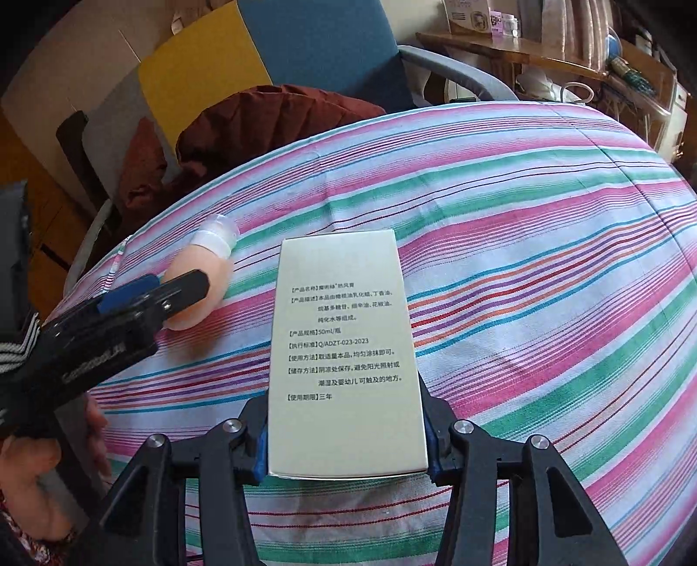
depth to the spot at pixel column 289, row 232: 19.7 centimetres
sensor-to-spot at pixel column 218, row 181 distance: 27.8 centimetres
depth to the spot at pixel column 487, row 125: 20.7 centimetres
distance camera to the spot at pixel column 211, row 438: 6.7 centimetres
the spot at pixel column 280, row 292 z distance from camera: 10.1 centimetres
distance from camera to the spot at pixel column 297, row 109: 33.4 centimetres
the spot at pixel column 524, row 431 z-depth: 9.6 centimetres
